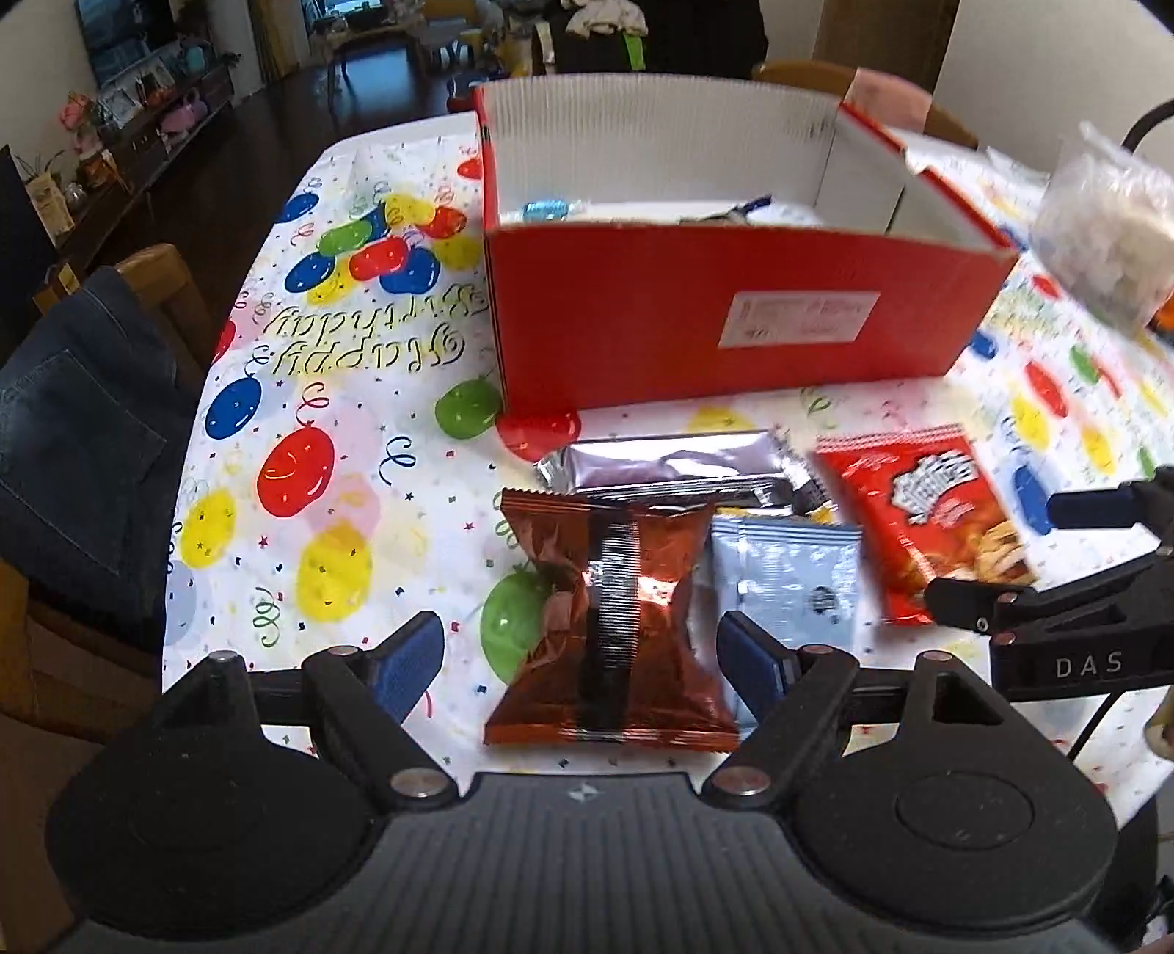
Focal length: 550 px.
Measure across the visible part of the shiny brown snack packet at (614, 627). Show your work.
Physical size ~ 8.2 cm
Edges: (611, 741), (618, 504)
Apparent size = sqrt((618 - 611)**2 + (741 - 504)**2) = 237 px
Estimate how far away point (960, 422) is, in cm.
27.7
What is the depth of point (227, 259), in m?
1.58
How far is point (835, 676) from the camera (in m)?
0.09
